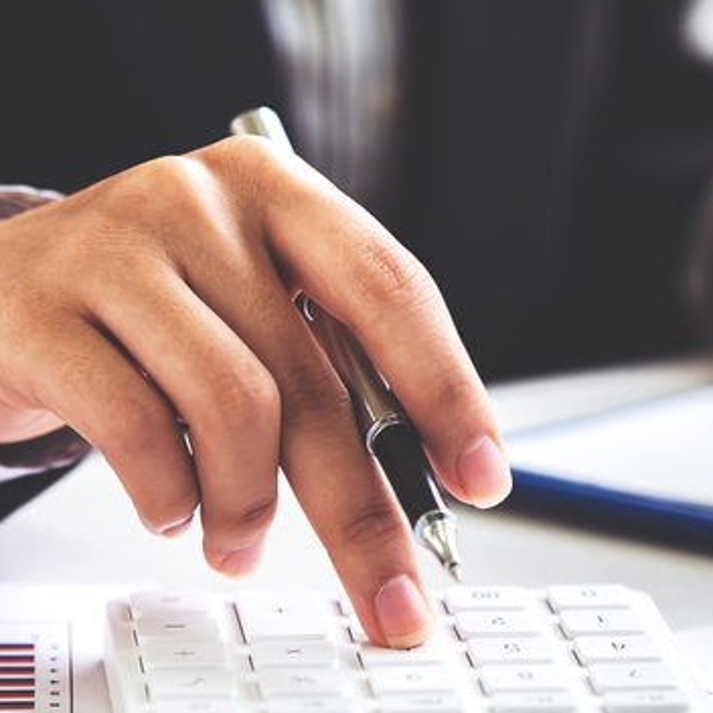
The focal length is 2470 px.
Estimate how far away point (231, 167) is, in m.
0.58
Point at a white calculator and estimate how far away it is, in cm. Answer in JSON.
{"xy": [412, 707], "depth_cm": 49.8}
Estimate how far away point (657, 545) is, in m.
0.67
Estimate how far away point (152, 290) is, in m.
0.55
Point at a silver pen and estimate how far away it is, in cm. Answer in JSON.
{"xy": [371, 400], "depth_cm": 56.1}
